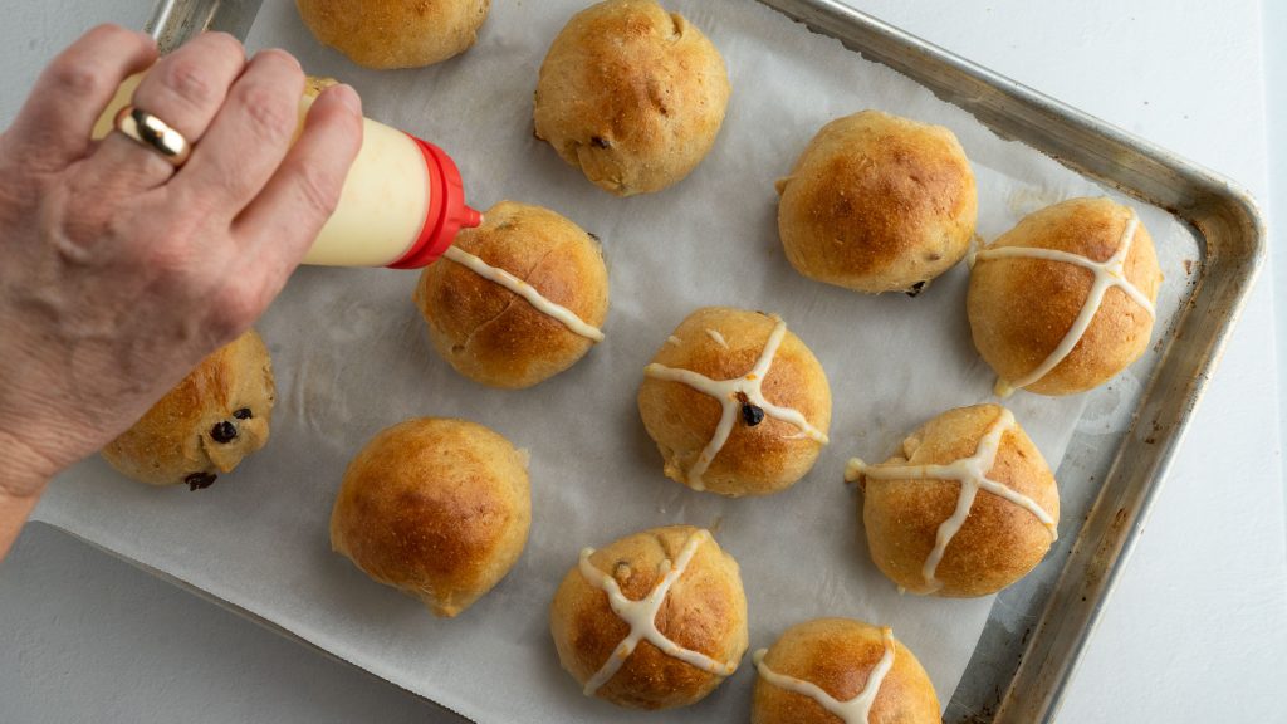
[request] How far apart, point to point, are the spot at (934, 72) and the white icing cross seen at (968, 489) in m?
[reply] 0.163 meters.
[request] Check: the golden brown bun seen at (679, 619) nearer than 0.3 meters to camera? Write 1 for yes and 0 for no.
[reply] 0
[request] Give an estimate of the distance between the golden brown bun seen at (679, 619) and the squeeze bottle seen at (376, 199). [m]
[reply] 0.189 meters.
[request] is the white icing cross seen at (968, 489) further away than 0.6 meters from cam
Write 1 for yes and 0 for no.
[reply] 0
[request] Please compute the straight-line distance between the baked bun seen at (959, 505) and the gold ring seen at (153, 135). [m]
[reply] 0.302 meters.
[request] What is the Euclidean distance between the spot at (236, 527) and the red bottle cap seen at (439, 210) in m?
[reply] 0.174 meters.
